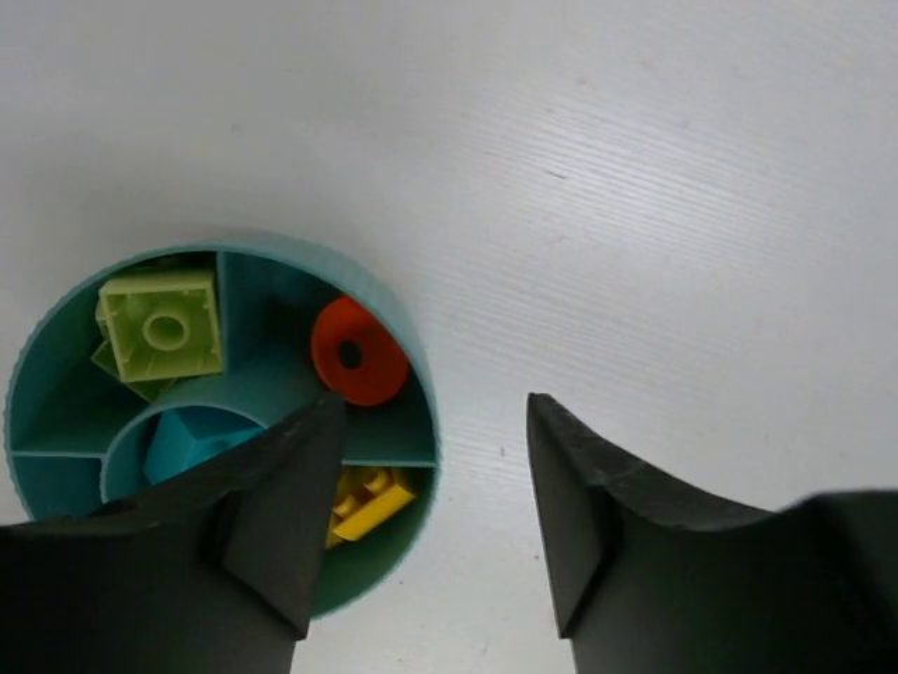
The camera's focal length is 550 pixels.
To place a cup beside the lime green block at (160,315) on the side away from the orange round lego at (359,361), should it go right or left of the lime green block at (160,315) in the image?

left

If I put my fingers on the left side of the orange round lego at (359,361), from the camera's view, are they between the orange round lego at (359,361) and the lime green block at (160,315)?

yes

